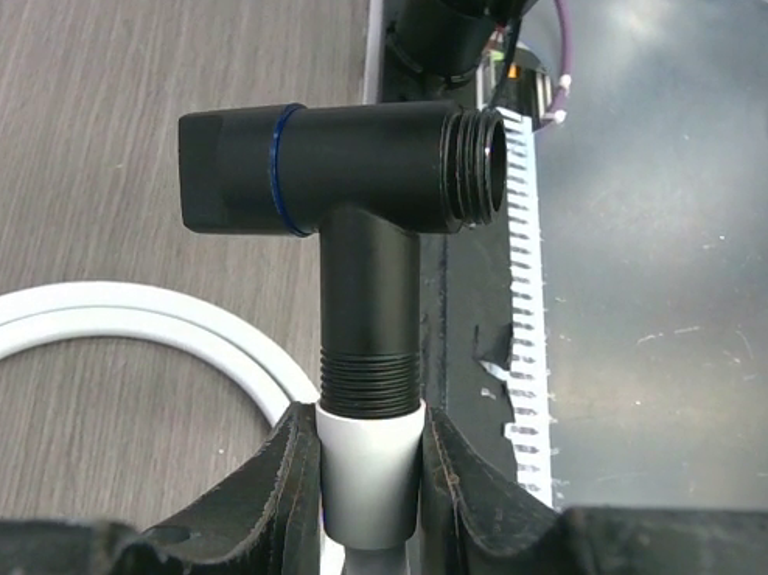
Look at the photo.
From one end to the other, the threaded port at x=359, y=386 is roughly 1.9 cm.
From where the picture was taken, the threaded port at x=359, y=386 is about 11.5 cm away.
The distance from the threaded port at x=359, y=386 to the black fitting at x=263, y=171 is 4.3 cm.
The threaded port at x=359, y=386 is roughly 1.1 cm across.
